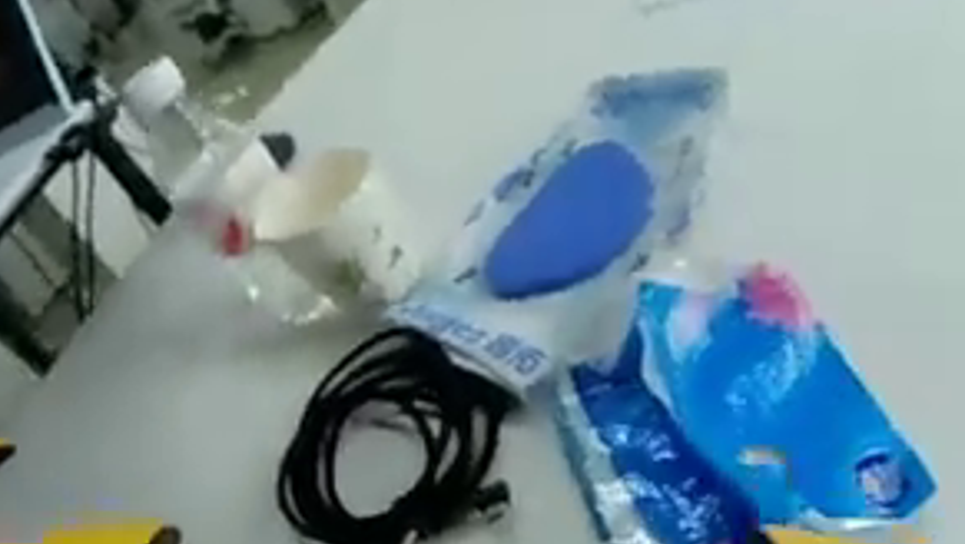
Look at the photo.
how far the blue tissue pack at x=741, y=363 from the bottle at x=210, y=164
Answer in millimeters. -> 274 millimeters
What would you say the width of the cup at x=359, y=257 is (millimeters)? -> 63 millimeters
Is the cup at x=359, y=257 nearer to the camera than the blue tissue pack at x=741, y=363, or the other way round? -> the blue tissue pack
